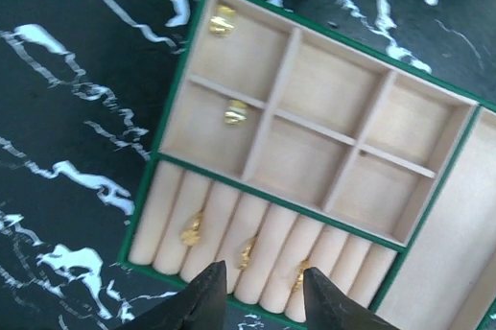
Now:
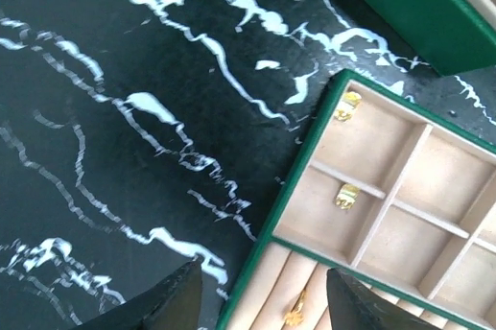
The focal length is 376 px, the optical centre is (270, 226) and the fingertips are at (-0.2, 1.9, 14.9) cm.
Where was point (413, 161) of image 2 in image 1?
[288, 68]
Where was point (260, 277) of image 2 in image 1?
[155, 198]
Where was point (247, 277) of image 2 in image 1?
[142, 199]
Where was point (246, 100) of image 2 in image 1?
[129, 25]
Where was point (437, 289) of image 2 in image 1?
[333, 200]
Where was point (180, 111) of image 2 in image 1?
[69, 41]
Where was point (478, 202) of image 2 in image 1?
[366, 112]
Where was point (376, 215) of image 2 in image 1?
[260, 126]
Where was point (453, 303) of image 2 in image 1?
[357, 219]
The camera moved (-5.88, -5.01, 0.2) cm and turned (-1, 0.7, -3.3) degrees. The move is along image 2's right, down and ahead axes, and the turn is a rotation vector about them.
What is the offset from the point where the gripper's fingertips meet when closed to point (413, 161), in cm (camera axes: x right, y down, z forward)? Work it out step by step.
In image 1: (288, 68)
Lens distortion: small
With the camera's turn undone = (288, 68) rotated by (1, -0.7, 3.3) degrees = (293, 62)
Parallax in x = 293 - 413 = -120 px
Pixels from centre = 293 - 270 = 23 px
Depth = (focal length * move right - pixels from centre * move ahead) / parallax = (376 * (-5.88) - 23 * 0.2) / (-120) = (-2210.88 - 4.6) / (-120) = -2215.48 / (-120) = 18.5 cm
Right of the camera = (x - centre x) * depth / focal length = (413 - 270) * 18.5 / 376 = 7.0 cm
Down from the camera = (y - centre y) * depth / focal length = (161 - 226) * 18.5 / 376 = -3.2 cm
From the fingertips = (right, down, depth) - fingertips = (7.0, -3.2, 18.5) - (-0.2, 1.9, 14.9) = (7.2, -5.1, 3.6) cm
Is that point where the fingertips would close? no
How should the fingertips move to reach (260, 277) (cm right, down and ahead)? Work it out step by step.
In image 1: (155, 198)
Lens distortion: small
With the camera's turn undone = (155, 198) rotated by (1, -0.7, 3.3) degrees = (152, 185)
Parallax in x = 152 - 260 = -108 px
Pixels from centre = 152 - 270 = -118 px
Depth = (focal length * move right - pixels from centre * move ahead) / parallax = (376 * (-5.88) - (-118) * 0.2) / (-108) = (-2210.88 - (-23.6)) / (-108) = -2187.28 / (-108) = 20.3 cm
Right of the camera = (x - centre x) * depth / focal length = (260 - 270) * 20.3 / 376 = -0.5 cm
Down from the camera = (y - centre y) * depth / focal length = (277 - 226) * 20.3 / 376 = 2.8 cm
From the fingertips = (right, down, depth) - fingertips = (-0.5, 2.8, 20.3) - (-0.2, 1.9, 14.9) = (-0.3, 0.9, 5.4) cm
Is that point where the fingertips would close? no
